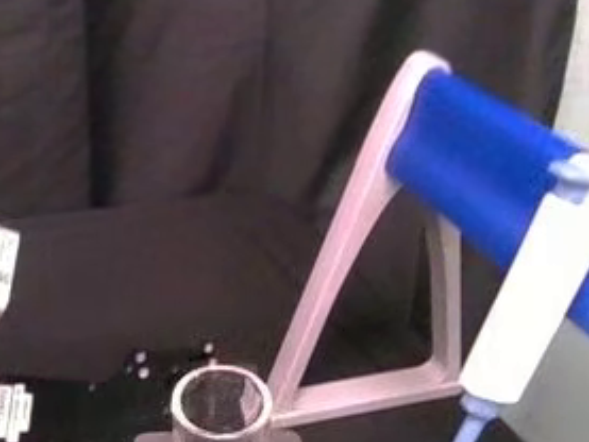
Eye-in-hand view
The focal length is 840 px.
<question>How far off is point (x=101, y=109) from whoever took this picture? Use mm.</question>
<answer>About 820 millimeters.</answer>
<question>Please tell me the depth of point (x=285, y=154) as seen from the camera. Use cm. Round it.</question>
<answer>93 centimeters or so.</answer>
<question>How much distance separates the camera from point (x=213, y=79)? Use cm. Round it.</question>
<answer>Depth: 85 centimeters.</answer>
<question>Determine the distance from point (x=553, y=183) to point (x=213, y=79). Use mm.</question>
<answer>About 483 millimeters apart.</answer>
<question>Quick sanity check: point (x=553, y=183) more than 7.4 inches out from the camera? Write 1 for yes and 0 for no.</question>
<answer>1</answer>
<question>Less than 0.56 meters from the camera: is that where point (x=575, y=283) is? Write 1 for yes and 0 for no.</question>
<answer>1</answer>
